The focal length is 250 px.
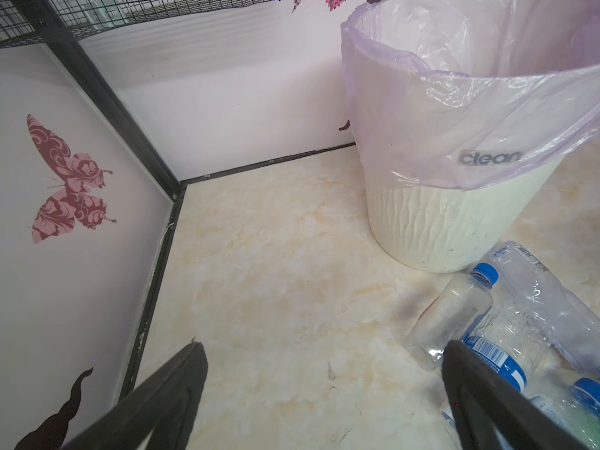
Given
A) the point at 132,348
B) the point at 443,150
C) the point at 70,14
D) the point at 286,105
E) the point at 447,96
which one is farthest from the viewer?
the point at 286,105

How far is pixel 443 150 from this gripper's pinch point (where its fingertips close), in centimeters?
19.5

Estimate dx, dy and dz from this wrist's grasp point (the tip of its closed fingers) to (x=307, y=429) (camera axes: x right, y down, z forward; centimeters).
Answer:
(0.4, 18.7, 22.4)

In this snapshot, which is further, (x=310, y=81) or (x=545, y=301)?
(x=310, y=81)

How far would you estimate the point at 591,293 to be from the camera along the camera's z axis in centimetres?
32.4

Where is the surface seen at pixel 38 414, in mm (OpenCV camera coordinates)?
(-317, 216, 349)

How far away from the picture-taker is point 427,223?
302 mm

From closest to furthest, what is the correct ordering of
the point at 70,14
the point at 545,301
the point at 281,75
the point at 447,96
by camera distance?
the point at 447,96 → the point at 545,301 → the point at 70,14 → the point at 281,75

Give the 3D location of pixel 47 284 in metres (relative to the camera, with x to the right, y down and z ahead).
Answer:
(-0.344, 0.075, 0.381)

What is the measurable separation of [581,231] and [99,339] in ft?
2.609

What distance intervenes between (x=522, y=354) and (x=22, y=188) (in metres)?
0.652

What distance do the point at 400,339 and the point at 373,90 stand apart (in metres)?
0.305

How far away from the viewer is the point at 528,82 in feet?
0.496

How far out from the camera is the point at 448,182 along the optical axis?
0.237m

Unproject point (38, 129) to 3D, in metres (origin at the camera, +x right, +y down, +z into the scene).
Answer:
(-0.385, -0.132, 0.403)

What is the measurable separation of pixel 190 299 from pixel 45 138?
31.6cm

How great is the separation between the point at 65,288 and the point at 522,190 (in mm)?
604

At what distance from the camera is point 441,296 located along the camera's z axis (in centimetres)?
32.8

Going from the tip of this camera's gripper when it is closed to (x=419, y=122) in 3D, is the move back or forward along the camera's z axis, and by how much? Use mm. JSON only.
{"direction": "forward", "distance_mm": 100}

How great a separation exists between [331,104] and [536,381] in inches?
22.75

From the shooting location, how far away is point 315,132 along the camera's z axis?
63.2cm

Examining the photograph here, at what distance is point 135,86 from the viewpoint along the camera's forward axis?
0.523 metres

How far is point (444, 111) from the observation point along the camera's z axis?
0.179 metres

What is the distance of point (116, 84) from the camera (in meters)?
0.519

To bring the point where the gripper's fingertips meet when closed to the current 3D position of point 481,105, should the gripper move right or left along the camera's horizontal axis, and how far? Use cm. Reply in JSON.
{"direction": "right", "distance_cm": 12.3}
